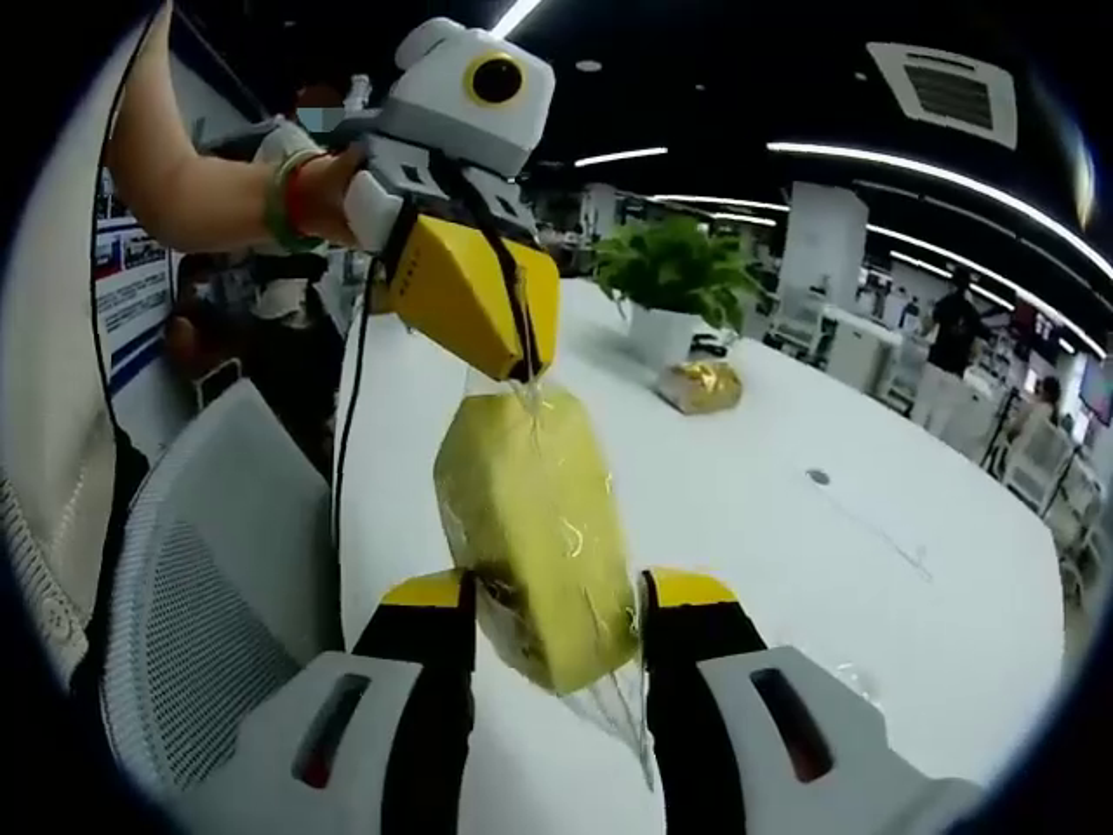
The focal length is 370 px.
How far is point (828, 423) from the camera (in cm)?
60.0
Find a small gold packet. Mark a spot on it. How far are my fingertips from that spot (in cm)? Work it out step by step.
Where the fingertips would meet: pixel (589, 562), depth ≈ 12.8 cm
Small gold packet: pixel (698, 387), depth ≈ 57.9 cm
Ahead = object depth − fingertip depth = 57.9 − 12.8 = 45.1 cm
Right of the fingertips ≈ 22.0 cm
Down from the fingertips ≈ -9.8 cm
Straight-line distance = √(ahead² + right² + down²) = √(45.1² + 22.0² + (-9.8)²) = 51.1 cm
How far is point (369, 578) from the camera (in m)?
0.274
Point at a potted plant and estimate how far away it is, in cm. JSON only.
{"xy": [682, 277], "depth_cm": 66.3}
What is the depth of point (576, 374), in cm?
71.7
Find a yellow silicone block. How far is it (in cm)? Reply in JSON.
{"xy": [524, 482], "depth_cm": 8.7}
